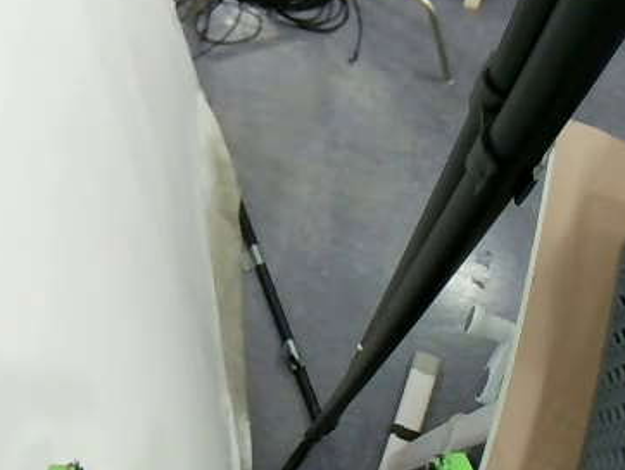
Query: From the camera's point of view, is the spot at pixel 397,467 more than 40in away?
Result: yes
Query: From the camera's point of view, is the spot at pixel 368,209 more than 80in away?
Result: no
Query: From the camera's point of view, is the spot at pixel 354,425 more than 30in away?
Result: yes
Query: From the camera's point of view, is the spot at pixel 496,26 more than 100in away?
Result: no
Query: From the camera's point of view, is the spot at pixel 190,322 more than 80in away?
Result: no
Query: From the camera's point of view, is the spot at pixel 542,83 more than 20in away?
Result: no
